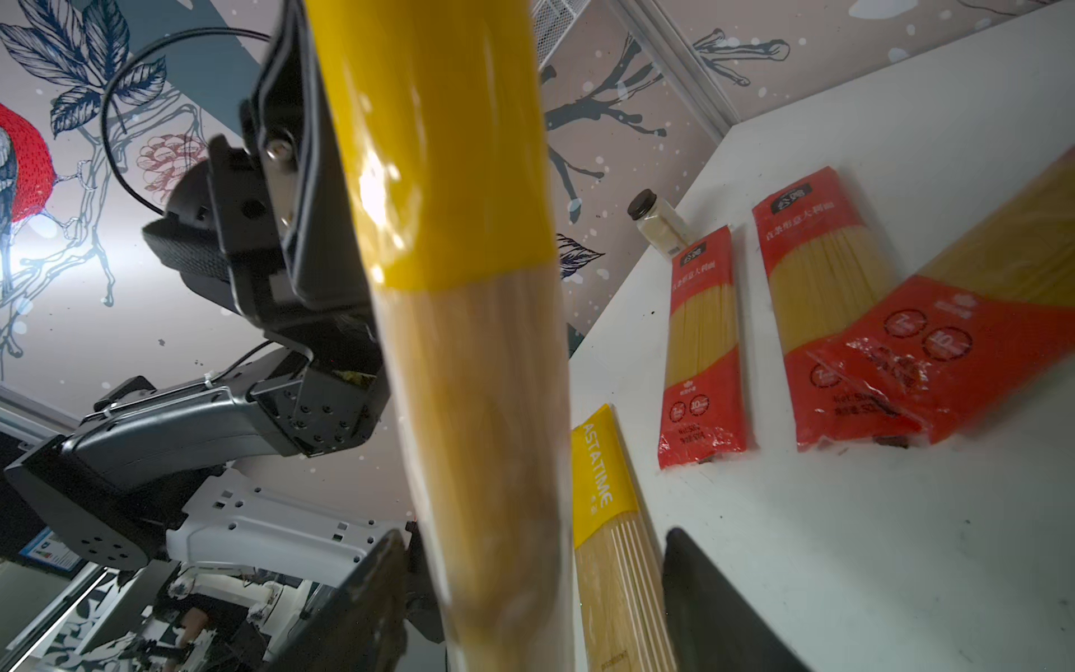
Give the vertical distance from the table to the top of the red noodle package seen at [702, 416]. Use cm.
It reaches 3.0 cm.
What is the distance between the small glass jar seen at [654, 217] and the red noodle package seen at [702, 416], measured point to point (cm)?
Best guess: 28.5 cm.
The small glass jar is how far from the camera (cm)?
Estimated at 52.8 cm.
